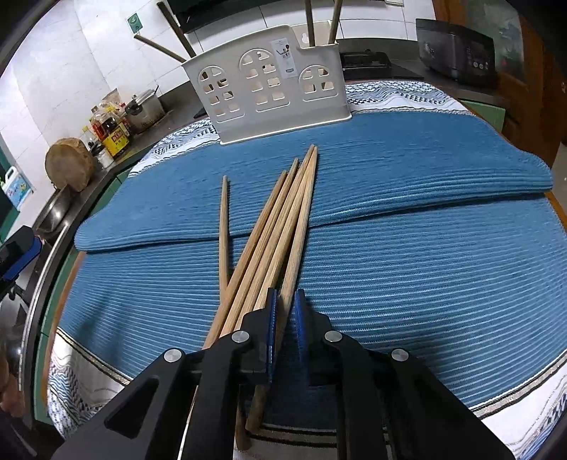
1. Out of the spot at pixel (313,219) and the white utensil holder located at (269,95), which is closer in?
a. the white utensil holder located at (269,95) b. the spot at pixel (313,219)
b
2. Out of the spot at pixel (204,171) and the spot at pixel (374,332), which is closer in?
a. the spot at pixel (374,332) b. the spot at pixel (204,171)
a
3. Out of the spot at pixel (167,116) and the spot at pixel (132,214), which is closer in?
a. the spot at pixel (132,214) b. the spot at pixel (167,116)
a
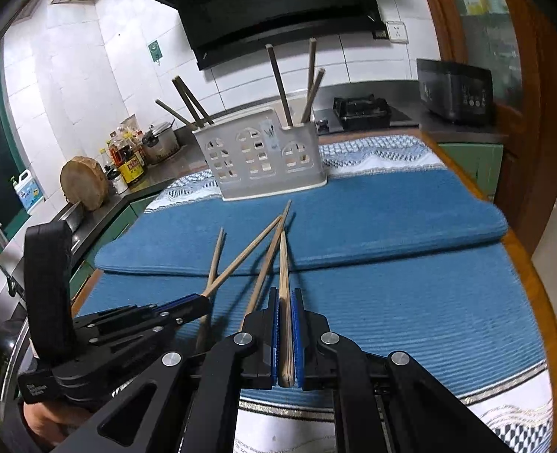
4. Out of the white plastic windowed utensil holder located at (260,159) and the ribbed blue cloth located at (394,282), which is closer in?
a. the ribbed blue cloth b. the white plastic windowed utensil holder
a
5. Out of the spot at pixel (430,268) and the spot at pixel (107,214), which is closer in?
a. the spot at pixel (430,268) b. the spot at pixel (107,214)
a
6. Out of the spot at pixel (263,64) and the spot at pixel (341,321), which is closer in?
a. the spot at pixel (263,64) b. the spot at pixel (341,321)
b
